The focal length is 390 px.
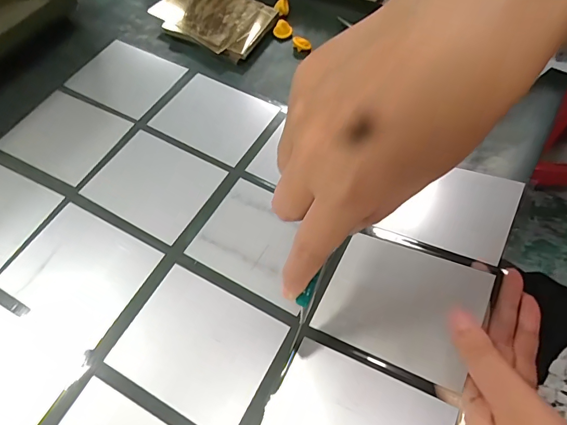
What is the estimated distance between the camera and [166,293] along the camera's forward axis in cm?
29.0

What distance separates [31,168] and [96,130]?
2.50 inches

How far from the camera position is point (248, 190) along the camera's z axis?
326 mm

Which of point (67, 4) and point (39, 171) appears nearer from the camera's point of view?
point (39, 171)

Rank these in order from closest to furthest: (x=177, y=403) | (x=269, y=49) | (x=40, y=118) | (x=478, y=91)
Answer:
1. (x=478, y=91)
2. (x=177, y=403)
3. (x=40, y=118)
4. (x=269, y=49)

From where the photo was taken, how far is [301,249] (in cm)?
18.5

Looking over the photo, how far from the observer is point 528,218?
1.11 m

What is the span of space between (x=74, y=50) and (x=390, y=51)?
408 millimetres

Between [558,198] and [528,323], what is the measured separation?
1124 millimetres

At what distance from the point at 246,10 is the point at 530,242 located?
40.45 inches

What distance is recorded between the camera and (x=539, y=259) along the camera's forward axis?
1061mm

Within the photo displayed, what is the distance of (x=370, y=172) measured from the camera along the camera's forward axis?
0.15 m

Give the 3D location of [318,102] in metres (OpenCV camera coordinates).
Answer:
(0.015, -0.046, 0.160)

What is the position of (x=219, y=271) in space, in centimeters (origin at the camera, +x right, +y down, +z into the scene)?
(-4.8, 4.4, 29.5)

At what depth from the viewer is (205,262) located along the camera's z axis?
0.30m

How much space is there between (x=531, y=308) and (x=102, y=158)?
13.92 inches

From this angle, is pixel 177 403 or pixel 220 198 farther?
pixel 220 198

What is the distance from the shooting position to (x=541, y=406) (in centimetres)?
19.8

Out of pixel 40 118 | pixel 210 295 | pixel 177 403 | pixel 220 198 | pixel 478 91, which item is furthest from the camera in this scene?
pixel 40 118

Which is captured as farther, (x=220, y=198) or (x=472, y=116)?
(x=220, y=198)

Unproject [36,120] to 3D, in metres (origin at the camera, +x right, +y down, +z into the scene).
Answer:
(-0.235, -0.087, 0.373)

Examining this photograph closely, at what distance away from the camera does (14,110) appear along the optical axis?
1.253 feet

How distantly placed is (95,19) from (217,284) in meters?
0.35
